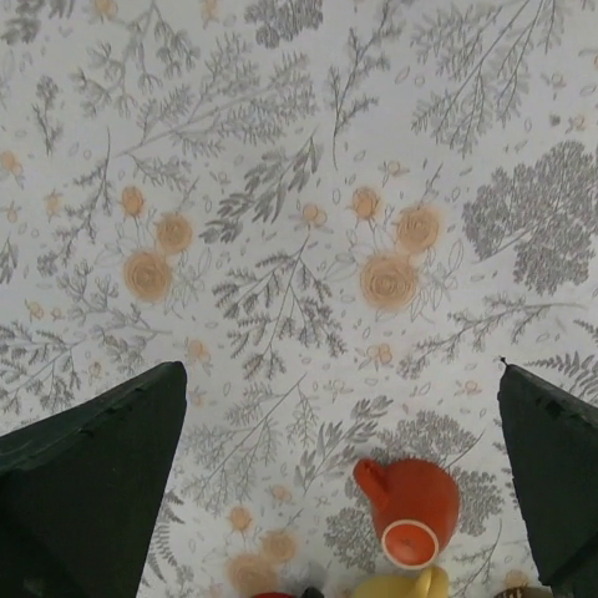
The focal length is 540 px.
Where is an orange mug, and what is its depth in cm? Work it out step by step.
Position in the image: (411, 492)
Edges: (397, 461), (435, 556)
Apparent span = sqrt((435 - 397)^2 + (556 - 461)^2) = 102 px
True span: about 6.9 cm
Depth = focal length * true span / apparent span = 540 * 6.9 / 102 = 36.5 cm
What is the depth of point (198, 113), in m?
0.366
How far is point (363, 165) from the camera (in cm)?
35.3
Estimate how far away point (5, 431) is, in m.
0.464
